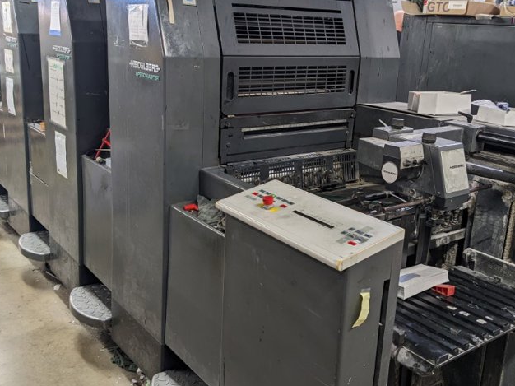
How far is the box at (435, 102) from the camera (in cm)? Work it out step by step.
Endpoints: (407, 103), (471, 103)
Real size ~ 34.2 cm
Apparent size = 471 - 407 = 64 px
Focal length ~ 570 px
Depth = focal length * real size / apparent size = 570 * 34.2 / 64 = 304.6 cm
